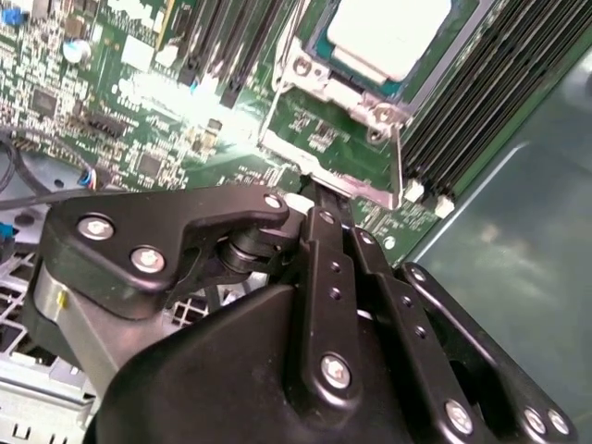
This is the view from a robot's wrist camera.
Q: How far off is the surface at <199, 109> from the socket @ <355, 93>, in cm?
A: 8.0 centimetres.
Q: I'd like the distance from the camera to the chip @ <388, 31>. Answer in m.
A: 0.162 metres.
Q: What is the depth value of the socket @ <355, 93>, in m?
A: 0.179 metres.
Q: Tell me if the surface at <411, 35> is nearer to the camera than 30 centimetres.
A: Yep.
